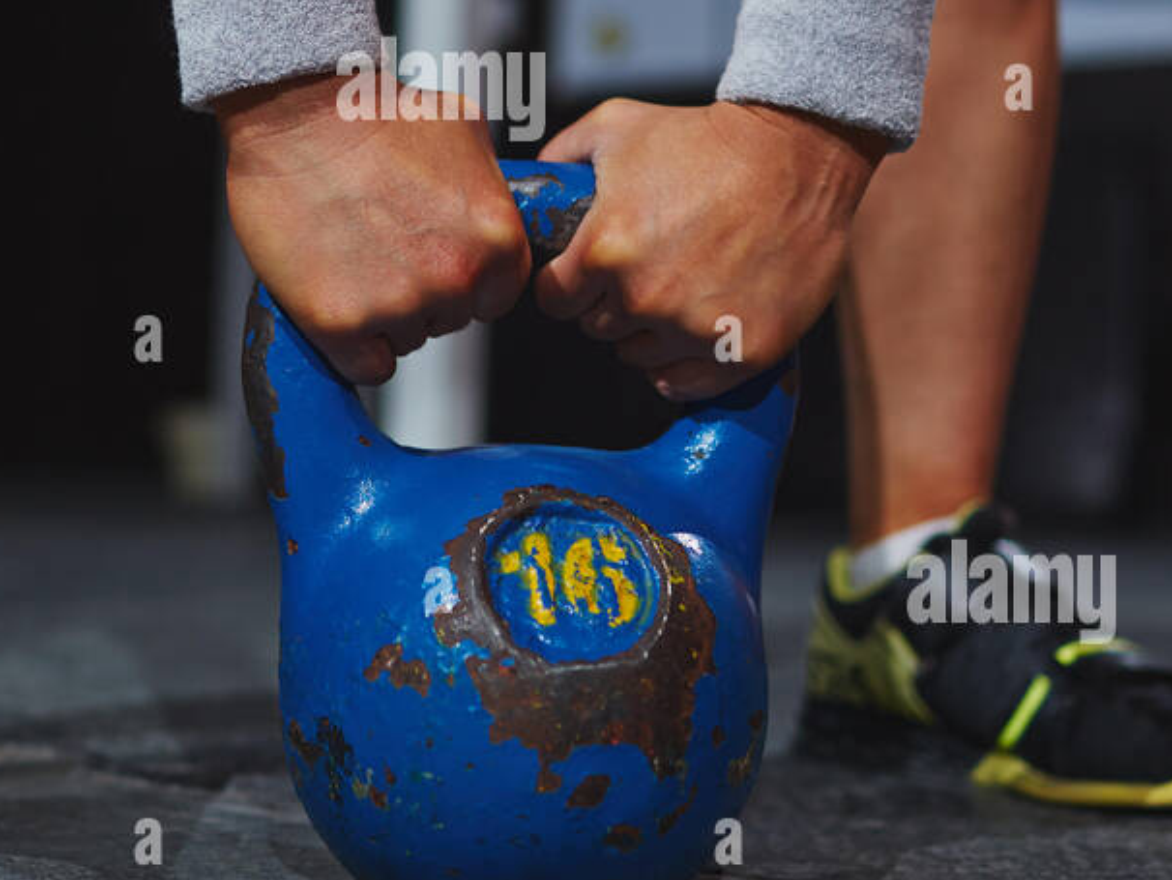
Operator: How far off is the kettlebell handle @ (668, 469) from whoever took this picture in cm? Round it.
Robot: 104 cm, roughly.
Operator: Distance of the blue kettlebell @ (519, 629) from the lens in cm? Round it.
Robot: Approximately 96 cm.
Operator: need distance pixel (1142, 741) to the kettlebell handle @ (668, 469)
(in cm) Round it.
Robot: It's about 32 cm.
